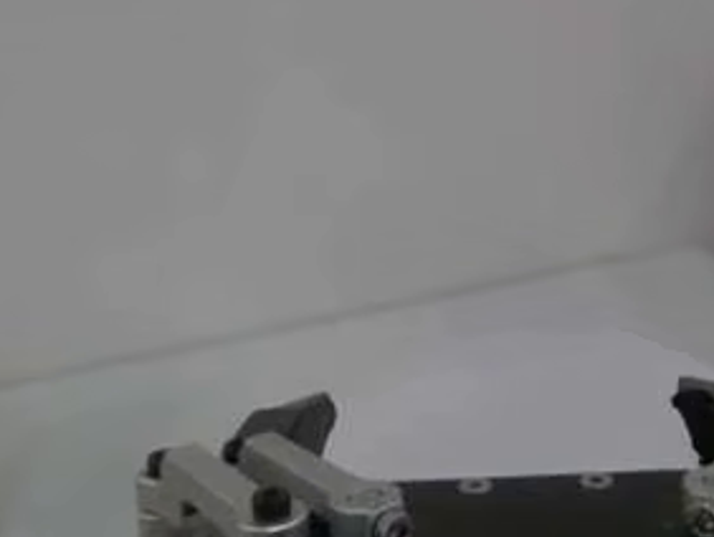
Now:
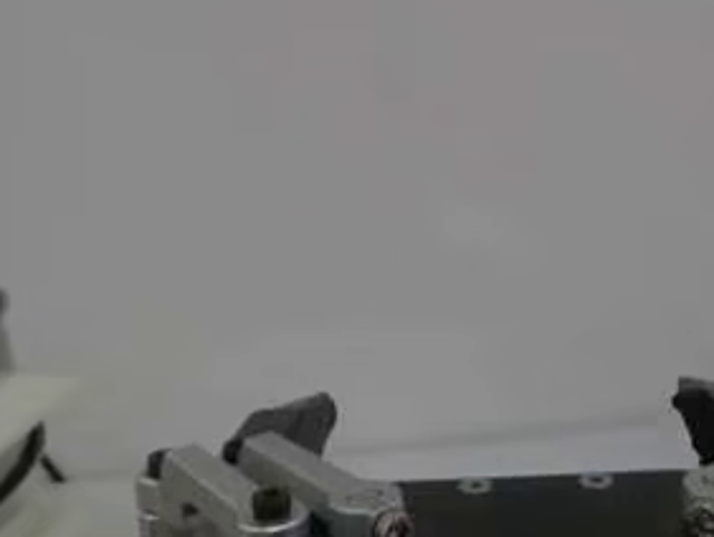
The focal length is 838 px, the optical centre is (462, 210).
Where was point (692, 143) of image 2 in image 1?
[475, 42]
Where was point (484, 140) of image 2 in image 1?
[290, 50]
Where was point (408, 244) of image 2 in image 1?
[230, 150]
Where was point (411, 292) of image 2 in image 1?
[237, 194]
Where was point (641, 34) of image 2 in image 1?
out of view
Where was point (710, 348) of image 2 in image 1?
[507, 222]
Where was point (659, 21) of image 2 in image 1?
out of view
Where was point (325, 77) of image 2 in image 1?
out of view
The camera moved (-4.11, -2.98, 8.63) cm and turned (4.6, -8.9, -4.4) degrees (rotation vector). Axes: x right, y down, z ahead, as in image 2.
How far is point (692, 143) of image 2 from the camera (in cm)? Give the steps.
In image 1: (475, 42)
Lens distortion: small
Corrected for the turn = (475, 42) rotated by (-4.6, 8.9, 4.4) degrees = (616, 116)
Parallax in x = 616 − 692 = -76 px
Pixels from centre = 616 − 462 = 154 px
Depth = (focal length × move right − pixels from centre × move ahead) ÷ parallax = (838 × (-4.11) − 154 × 8.63) ÷ (-76) = (-3444.18 − 1329.02) ÷ (-76) = -4773.2 ÷ (-76) = 62.8 cm
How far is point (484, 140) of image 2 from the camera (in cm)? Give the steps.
In image 1: (290, 50)
Lens distortion: small
Corrected for the turn = (290, 50) rotated by (-4.6, 8.9, 4.4) degrees = (433, 114)
Parallax in x = 433 − 484 = -51 px
Pixels from centre = 433 − 462 = -29 px
Depth = (focal length × move right − pixels from centre × move ahead) ÷ parallax = (838 × (-4.11) − (-29) × 8.63) ÷ (-51) = (-3444.18 − (-250.27)) ÷ (-51) = -3193.91 ÷ (-51) = 62.6 cm
